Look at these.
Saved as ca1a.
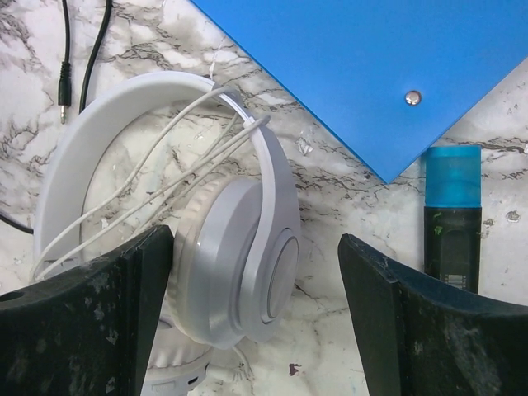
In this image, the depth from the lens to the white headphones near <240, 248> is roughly 13.7 centimeters.
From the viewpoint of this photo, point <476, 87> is 15.9 centimeters away.
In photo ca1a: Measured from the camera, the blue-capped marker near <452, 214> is 16.6 centimeters away.
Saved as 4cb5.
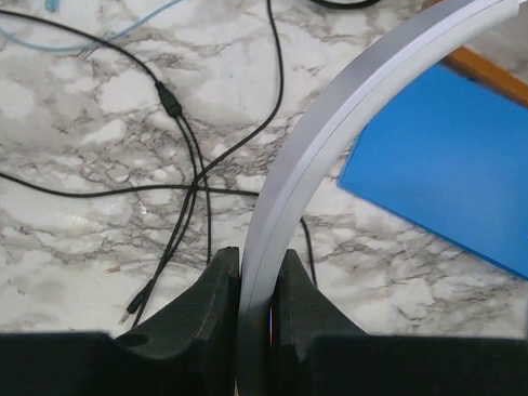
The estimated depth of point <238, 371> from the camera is 10.6 centimeters.
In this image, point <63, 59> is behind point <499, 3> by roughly 31.3 centimeters.
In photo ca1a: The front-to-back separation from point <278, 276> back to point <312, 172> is 5.0 centimeters.
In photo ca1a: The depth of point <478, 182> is 16.6 centimeters.
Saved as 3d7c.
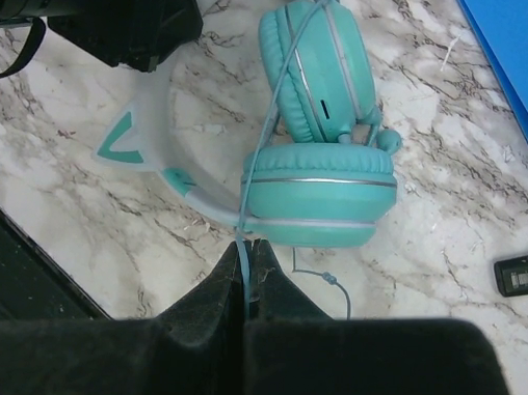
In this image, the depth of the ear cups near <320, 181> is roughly 20.1 centimeters.
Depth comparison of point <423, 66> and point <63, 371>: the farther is point <423, 66>.
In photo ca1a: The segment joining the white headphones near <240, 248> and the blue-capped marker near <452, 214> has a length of 11.2 centimeters.
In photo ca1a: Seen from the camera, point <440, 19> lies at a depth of 16.6 centimeters.
